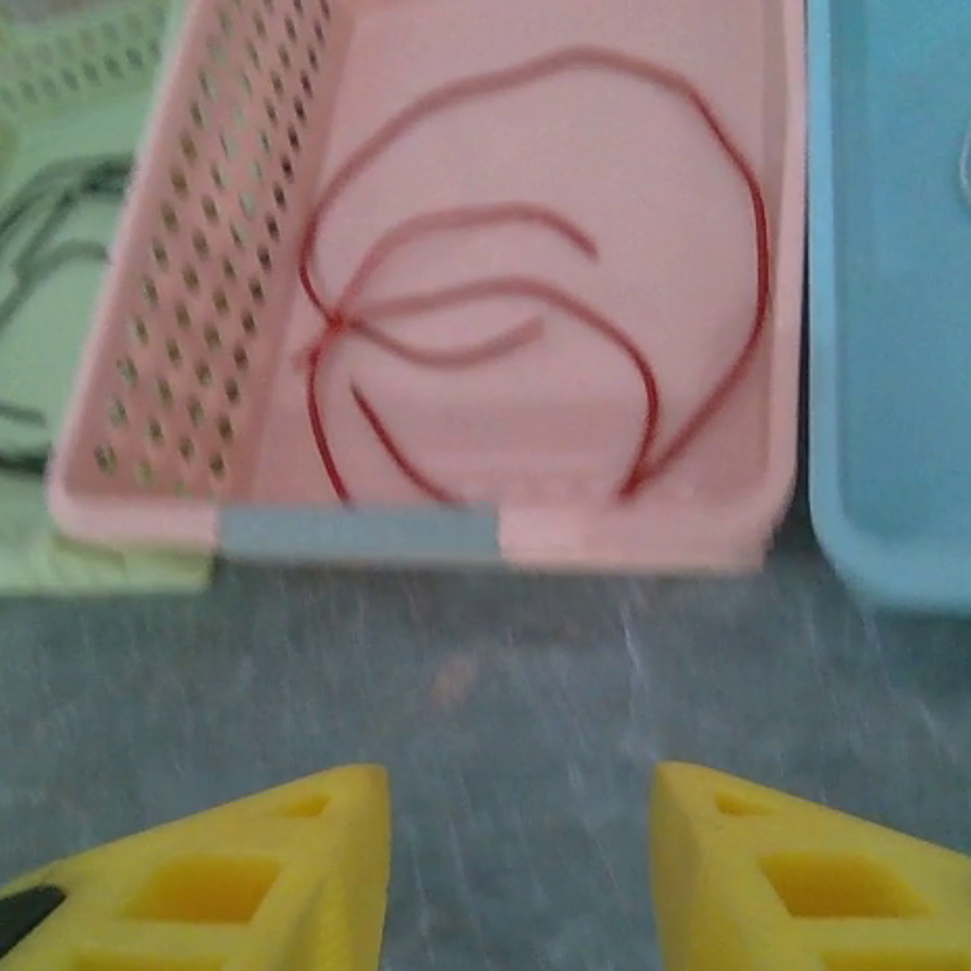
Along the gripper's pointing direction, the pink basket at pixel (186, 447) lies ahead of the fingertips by 198 millimeters.
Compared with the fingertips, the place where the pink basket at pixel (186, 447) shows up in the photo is higher.
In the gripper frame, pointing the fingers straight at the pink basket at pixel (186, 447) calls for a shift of 118 millimeters left and 39 millimeters down.
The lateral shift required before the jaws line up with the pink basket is 118 millimeters left.
